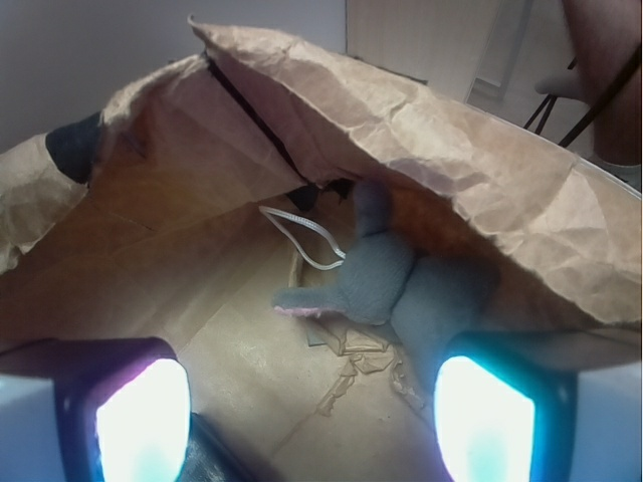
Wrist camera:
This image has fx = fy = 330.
Range to the folded bag wall at pixel (452, 142), in centimeters? -> ~5.8 centimeters
Does pixel (246, 214) appear deeper in the image than pixel (30, 230)? -> Yep
Work out how far pixel (313, 250) is from the camera's viewpoint. Measure in centimeters. -> ~15.8 centimeters
